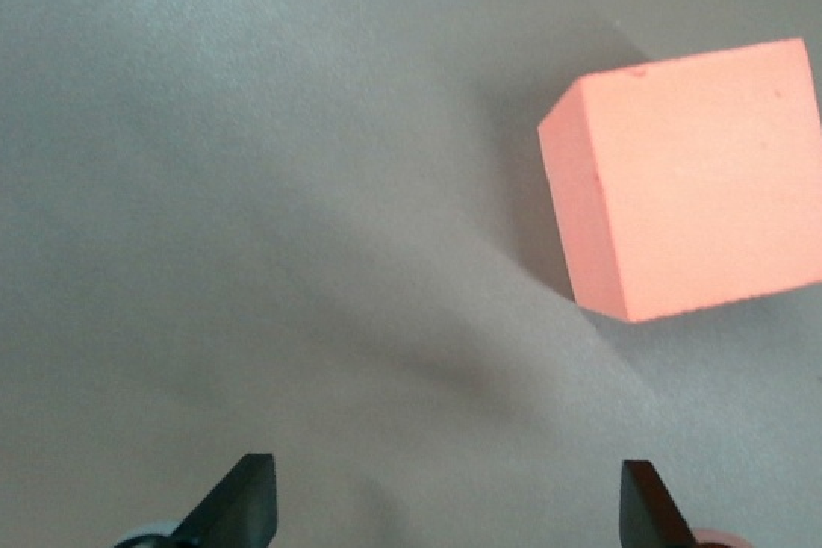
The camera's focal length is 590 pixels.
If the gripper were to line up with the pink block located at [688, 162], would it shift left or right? right
